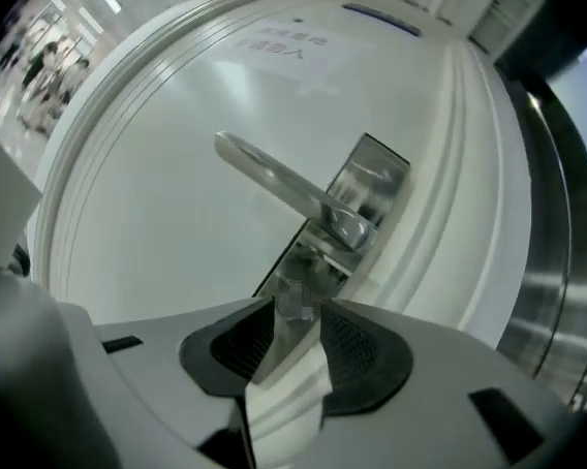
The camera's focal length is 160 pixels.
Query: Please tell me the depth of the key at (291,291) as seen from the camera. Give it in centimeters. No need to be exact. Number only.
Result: 15
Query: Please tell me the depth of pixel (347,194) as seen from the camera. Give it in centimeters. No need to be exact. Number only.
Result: 15
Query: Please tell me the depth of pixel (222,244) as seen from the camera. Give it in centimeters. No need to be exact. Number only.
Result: 16
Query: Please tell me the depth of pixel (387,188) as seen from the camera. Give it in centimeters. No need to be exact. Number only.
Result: 15
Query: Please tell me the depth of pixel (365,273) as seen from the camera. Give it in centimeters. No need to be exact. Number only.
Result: 15
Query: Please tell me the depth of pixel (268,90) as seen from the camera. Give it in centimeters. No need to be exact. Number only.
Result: 17
